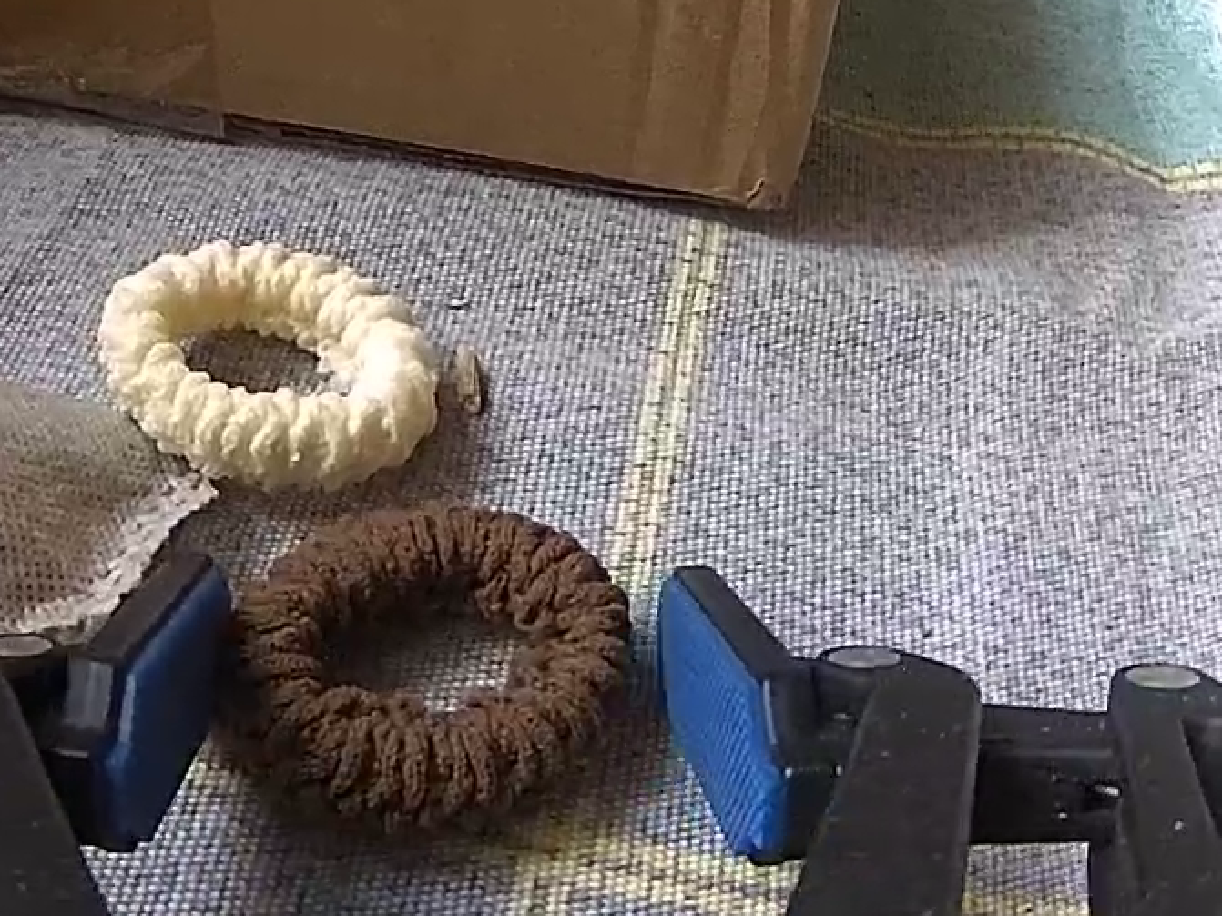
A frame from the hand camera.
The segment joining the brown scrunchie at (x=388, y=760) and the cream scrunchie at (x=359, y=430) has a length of 1.9 inches.
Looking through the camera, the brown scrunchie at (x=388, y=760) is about 5.3 inches away.
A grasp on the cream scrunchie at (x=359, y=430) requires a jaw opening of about 1.8 inches.
